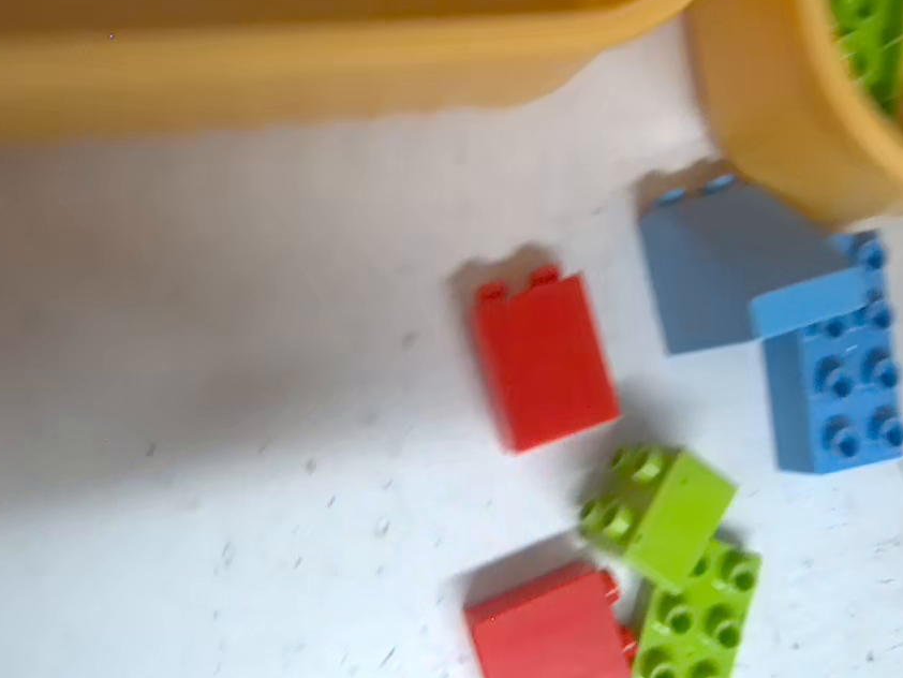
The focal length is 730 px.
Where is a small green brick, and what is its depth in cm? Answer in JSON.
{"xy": [651, 520], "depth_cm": 18.5}
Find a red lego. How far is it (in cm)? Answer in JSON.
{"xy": [537, 333], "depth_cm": 19.3}
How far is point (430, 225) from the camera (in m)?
0.200
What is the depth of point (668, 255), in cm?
20.1
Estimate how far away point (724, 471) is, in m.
0.224
